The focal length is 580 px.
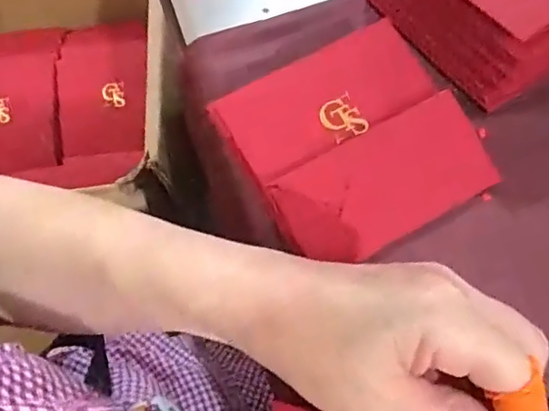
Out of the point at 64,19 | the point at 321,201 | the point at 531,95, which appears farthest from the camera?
the point at 64,19

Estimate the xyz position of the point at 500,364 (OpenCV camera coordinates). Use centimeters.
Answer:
(7.9, 5.6, 20.3)

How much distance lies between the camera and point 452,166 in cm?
38.0

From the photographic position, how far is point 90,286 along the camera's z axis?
0.278 m

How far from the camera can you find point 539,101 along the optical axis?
0.415m

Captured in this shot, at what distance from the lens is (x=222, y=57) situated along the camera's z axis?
44.9cm

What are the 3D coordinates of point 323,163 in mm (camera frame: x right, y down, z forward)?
(31, -27, 373)

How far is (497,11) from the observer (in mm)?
366

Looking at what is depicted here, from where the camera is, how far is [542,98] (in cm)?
41.6

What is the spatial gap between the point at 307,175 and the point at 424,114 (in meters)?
0.088

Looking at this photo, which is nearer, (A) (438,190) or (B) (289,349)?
(B) (289,349)

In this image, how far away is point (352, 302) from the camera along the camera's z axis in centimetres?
20.8

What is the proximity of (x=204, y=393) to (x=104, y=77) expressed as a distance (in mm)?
451

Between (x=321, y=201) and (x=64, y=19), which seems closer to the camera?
(x=321, y=201)

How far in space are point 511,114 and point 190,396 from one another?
1.125 feet

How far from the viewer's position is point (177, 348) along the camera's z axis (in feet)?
1.740

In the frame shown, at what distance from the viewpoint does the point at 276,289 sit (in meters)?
0.225

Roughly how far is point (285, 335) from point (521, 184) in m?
0.243

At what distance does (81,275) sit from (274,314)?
0.111 m

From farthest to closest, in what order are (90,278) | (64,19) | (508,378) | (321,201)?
1. (64,19)
2. (321,201)
3. (90,278)
4. (508,378)

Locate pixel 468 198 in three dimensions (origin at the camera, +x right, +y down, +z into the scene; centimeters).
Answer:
(12.7, -0.4, 37.8)

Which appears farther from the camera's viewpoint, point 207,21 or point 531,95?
point 207,21

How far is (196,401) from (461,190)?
0.939ft
